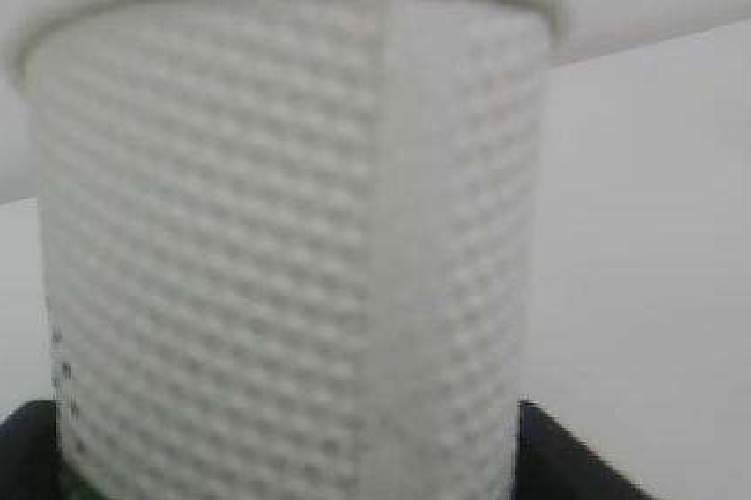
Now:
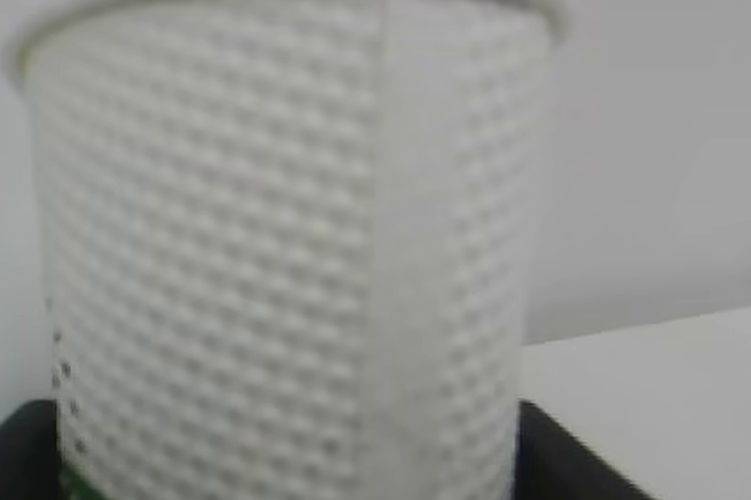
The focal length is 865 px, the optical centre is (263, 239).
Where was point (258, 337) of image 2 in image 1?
moved
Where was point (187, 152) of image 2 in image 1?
moved
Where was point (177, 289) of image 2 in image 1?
moved
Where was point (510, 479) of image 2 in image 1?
on the gripper
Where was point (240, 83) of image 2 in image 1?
moved
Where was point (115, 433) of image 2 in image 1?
moved
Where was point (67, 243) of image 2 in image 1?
moved
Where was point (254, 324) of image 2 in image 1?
moved
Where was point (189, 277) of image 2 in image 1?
moved
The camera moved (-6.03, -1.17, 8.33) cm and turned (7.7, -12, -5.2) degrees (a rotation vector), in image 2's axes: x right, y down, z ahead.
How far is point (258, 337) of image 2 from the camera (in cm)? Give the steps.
Same point in image 1: it moved, so can't triangulate
Depth ~ 8.0 cm
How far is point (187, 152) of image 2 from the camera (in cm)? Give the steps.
Same point in image 1: it moved, so can't triangulate
Depth ~ 7.8 cm
